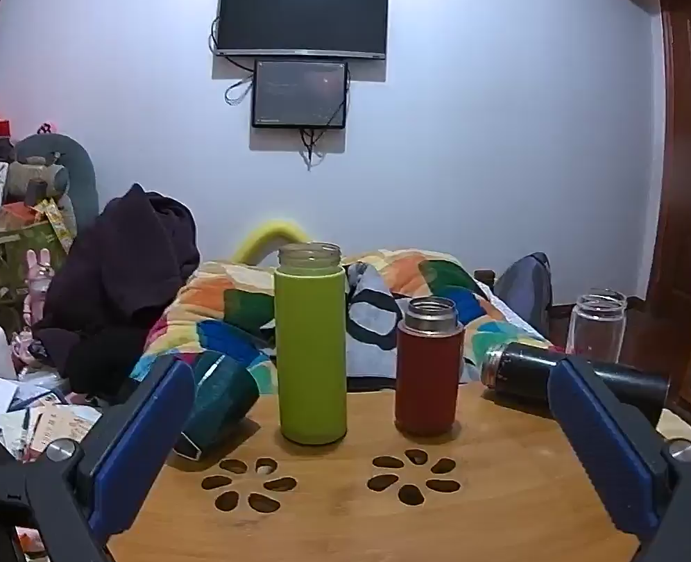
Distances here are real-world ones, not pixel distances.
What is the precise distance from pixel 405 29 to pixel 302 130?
2.165 feet

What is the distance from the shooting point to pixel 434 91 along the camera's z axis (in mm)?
1759

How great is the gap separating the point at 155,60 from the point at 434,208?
4.777 feet

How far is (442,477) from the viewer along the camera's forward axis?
32.5 cm

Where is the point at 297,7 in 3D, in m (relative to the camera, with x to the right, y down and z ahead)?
(-0.219, -1.139, 1.523)

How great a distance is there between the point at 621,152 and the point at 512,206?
80.9cm

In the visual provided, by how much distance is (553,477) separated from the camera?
0.305 m

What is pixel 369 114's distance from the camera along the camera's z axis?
1.763m

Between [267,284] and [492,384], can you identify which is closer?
[492,384]

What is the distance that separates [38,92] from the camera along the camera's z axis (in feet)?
4.930

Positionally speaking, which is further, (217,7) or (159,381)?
(217,7)

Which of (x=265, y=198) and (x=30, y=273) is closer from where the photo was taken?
(x=30, y=273)

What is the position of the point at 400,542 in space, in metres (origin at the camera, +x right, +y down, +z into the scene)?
(0.035, 0.182, 0.254)

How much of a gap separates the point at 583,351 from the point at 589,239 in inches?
78.94

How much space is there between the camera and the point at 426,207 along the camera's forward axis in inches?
75.64

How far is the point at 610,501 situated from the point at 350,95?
186.1cm

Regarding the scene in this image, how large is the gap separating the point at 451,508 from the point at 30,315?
1167 millimetres

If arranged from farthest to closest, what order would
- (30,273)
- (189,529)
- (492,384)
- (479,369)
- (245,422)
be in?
1. (30,273)
2. (479,369)
3. (492,384)
4. (245,422)
5. (189,529)

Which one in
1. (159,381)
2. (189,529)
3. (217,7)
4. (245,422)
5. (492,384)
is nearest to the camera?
(159,381)

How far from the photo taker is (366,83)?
1.718 meters

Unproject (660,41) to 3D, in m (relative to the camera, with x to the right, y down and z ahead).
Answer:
(1.879, -1.389, 1.726)

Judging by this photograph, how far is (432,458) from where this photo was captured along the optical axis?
1.151 feet

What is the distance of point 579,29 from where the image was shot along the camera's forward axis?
1.726 m
